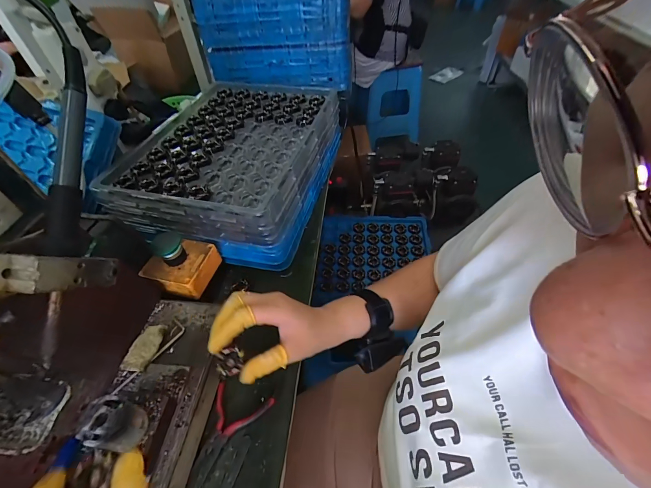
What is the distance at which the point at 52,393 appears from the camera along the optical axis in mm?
183

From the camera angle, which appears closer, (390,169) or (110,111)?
(110,111)

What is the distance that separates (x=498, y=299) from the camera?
243 mm

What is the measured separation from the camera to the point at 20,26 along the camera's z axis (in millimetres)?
405

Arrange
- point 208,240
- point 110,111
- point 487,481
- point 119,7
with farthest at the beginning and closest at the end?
point 119,7
point 110,111
point 208,240
point 487,481

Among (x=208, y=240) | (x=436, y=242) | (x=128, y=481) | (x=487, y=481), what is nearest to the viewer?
(x=128, y=481)

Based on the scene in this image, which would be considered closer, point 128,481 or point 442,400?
point 128,481

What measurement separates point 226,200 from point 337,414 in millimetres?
377

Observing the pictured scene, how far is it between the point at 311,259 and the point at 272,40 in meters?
0.61

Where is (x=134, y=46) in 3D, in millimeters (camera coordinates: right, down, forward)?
(-556, -575, 892)

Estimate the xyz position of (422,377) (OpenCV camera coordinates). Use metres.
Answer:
(0.089, 0.123, 0.282)

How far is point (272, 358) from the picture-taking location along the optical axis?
0.30 meters

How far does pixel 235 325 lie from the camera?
30.4 cm

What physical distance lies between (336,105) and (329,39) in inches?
10.93

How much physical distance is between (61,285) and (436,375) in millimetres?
285

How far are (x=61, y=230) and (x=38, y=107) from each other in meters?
0.11

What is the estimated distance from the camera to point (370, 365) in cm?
37.2

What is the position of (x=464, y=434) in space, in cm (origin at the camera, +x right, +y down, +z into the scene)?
(10.7, 14.7, 23.6)

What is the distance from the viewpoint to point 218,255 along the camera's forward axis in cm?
42.4

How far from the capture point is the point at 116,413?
0.24 meters

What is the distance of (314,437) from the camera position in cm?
48.1

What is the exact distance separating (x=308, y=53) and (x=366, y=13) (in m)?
0.77
